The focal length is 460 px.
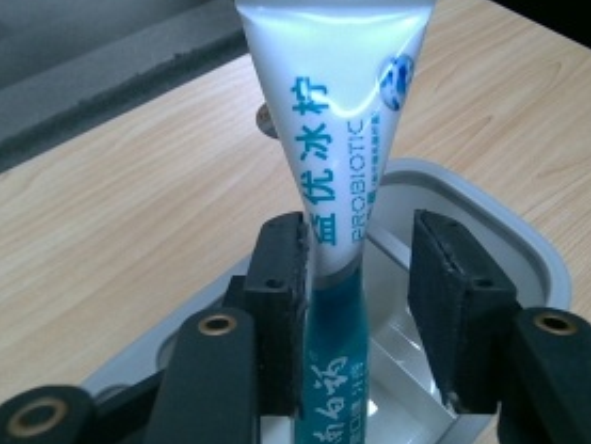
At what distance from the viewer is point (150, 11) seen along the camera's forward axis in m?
1.498

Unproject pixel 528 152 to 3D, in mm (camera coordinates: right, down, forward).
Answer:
(161, -48, 313)

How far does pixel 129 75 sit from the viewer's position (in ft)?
4.294

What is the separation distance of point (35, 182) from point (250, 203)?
0.145 metres

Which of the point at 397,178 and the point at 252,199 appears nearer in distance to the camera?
the point at 397,178

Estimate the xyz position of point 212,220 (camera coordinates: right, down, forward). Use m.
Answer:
(-0.051, -0.001, 0.288)

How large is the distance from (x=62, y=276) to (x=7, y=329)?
0.124ft

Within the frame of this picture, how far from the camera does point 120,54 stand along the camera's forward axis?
1.371 meters

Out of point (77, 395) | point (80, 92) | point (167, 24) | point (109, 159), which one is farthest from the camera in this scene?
point (167, 24)

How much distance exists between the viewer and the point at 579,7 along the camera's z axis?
1039 mm

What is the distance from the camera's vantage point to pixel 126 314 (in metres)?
0.253

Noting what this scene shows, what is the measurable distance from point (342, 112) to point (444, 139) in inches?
10.43

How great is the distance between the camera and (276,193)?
0.981ft

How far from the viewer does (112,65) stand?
134.0 cm

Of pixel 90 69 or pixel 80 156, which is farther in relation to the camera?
pixel 90 69

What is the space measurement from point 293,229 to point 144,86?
1.312m

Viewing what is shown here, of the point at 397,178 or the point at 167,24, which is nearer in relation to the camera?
the point at 397,178

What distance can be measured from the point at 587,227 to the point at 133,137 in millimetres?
305

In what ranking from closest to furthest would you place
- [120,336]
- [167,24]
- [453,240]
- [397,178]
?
1. [453,240]
2. [397,178]
3. [120,336]
4. [167,24]

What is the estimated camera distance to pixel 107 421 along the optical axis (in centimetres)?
6.3

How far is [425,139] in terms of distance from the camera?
0.323 meters

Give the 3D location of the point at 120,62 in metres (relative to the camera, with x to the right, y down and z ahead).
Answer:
(-0.500, -0.456, 1.344)

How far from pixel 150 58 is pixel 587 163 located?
1292 millimetres
